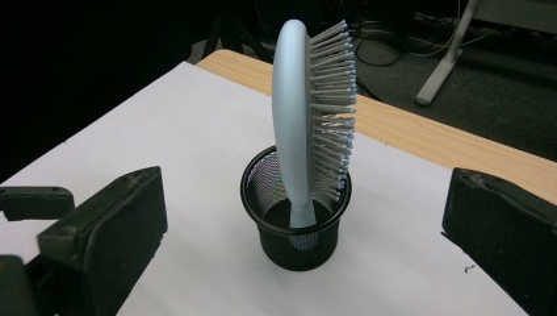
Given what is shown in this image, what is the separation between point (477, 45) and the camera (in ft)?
5.178

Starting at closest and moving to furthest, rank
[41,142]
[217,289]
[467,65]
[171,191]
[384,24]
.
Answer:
[217,289] < [171,191] < [41,142] < [467,65] < [384,24]

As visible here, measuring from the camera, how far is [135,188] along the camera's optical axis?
0.231 feet

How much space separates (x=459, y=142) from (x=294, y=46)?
360mm

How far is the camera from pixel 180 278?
0.287m

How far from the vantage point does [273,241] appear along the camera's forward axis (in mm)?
248

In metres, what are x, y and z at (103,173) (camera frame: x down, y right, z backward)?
(0.021, -0.236, -0.383)

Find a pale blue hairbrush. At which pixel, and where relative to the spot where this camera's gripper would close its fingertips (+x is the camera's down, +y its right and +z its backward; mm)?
[305,124], offset (-22, 4, -22)

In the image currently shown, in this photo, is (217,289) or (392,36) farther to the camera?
(392,36)

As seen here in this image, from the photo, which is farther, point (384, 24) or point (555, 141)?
point (384, 24)

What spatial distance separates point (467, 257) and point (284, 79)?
0.270m

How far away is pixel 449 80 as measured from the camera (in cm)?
142.0

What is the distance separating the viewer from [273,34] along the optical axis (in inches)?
63.15

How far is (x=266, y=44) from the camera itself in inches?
65.22

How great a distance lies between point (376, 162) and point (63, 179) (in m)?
0.412

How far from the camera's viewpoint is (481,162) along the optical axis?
36.7 centimetres

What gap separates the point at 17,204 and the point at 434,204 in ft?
1.204

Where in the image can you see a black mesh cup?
(298, 253)

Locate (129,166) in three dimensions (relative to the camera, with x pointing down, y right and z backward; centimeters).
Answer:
(1.2, -20.1, -38.6)
